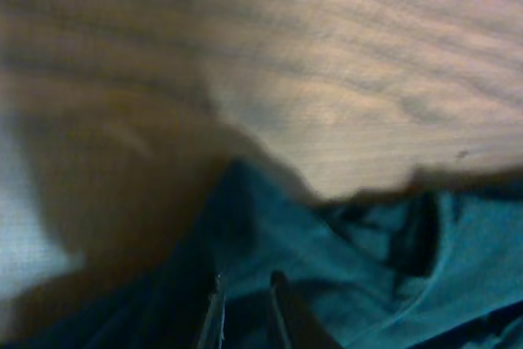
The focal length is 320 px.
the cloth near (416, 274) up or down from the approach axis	Down.
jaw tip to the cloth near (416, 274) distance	11 centimeters.
